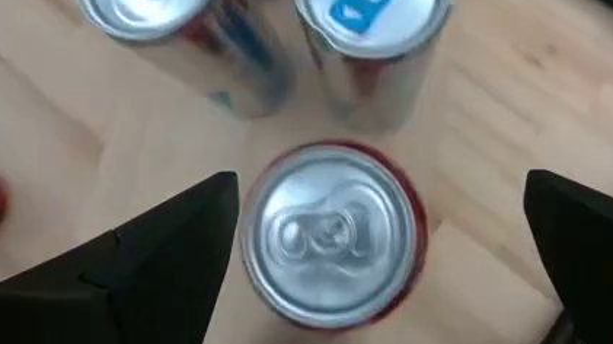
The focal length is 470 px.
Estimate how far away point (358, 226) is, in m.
0.15
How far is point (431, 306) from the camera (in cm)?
38.9
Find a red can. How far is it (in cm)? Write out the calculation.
Pixel: (329, 249)
Edges: (332, 142), (332, 328)
Apparent size = 328 - 142 = 186 px
True size ≈ 5.7 cm
Distance = focal length · true size / apparent size = 470 · 5.7 / 186 = 14.4 cm
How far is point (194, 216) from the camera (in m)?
0.08
